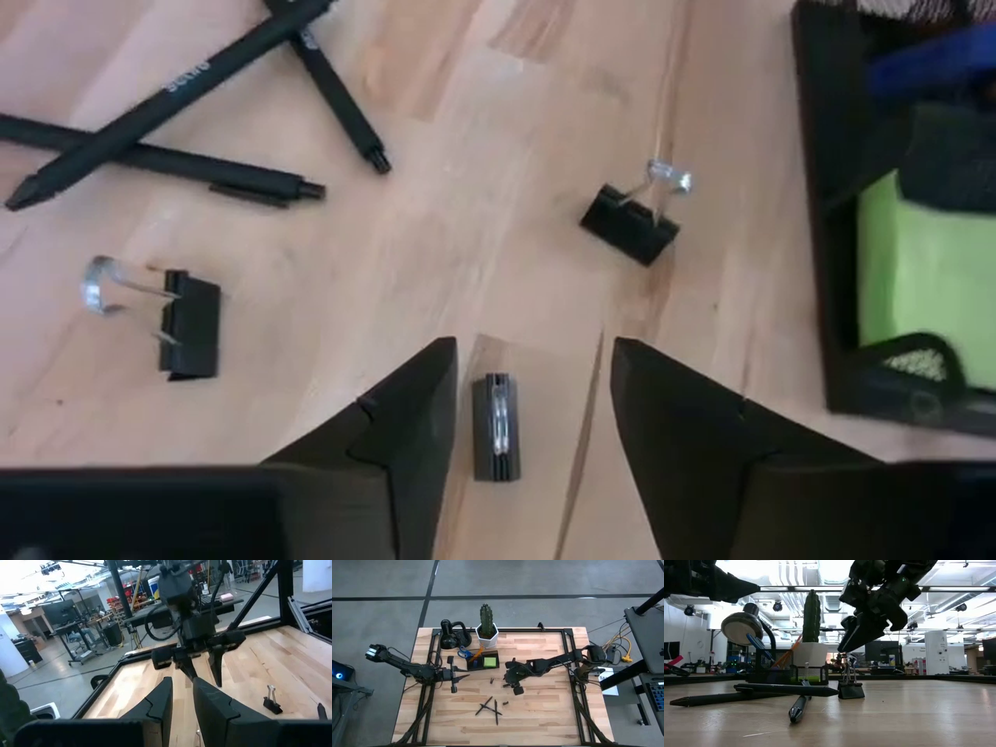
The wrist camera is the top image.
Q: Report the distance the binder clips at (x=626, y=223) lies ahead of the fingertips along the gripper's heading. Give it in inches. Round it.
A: Looks like 3 in.
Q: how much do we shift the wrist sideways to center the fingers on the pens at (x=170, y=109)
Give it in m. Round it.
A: 0.13 m to the left or so.
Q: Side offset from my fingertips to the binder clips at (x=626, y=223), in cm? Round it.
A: About 4 cm to the right, I think.
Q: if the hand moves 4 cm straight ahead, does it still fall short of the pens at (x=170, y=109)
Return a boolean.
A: true
